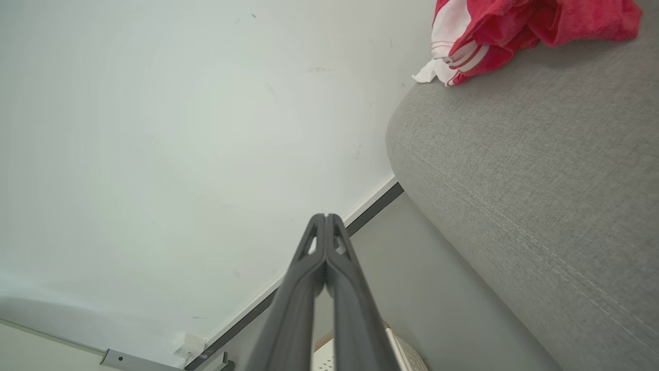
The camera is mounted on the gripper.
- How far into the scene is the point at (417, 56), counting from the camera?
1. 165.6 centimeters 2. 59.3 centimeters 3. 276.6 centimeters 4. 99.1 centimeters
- 2.
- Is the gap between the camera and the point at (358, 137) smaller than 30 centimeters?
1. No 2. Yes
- 1.
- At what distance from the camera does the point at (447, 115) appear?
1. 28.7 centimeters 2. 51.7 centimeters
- 1.
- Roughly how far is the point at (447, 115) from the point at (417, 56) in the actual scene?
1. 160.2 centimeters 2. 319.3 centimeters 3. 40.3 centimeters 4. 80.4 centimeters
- 3.
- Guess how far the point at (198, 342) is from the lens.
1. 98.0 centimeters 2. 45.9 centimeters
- 1.
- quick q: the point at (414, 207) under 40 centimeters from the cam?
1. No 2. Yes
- 1.
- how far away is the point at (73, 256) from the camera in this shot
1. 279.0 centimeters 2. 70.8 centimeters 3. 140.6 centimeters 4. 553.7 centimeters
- 2.
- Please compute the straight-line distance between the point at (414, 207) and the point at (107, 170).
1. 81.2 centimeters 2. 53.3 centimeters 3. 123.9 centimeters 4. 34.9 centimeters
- 1.
